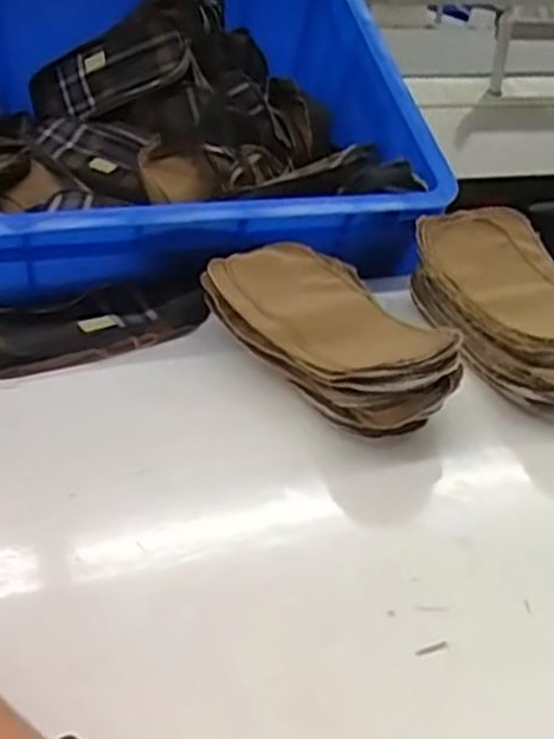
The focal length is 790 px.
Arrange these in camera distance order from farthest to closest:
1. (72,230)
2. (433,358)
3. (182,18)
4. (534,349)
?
(182,18) → (72,230) → (534,349) → (433,358)

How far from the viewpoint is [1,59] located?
2.799 feet

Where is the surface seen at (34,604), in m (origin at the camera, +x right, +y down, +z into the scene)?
(-0.133, 0.129, 0.433)

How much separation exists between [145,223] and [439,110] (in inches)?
24.13

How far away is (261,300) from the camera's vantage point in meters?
0.54

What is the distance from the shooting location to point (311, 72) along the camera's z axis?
0.85 m

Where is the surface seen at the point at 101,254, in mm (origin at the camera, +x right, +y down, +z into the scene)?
(-131, -86, 596)

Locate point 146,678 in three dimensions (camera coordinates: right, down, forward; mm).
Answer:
(-75, 177, 451)

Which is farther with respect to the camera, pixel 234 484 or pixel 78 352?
pixel 78 352

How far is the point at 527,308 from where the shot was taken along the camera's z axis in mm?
568

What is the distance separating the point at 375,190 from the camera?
633 mm

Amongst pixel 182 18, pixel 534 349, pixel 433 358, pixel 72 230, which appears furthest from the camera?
pixel 182 18

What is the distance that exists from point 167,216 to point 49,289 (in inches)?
4.56

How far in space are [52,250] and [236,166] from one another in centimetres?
24.0

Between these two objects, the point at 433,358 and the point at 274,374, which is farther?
the point at 274,374

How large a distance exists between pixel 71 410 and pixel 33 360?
56 mm

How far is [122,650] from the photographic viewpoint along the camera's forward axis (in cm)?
44.8

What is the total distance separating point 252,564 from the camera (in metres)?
0.46

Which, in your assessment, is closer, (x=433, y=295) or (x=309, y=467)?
(x=309, y=467)

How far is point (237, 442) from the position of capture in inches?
18.61

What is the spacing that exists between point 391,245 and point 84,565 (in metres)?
0.37

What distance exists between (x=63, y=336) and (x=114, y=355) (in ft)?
0.13

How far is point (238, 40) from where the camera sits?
0.84 m
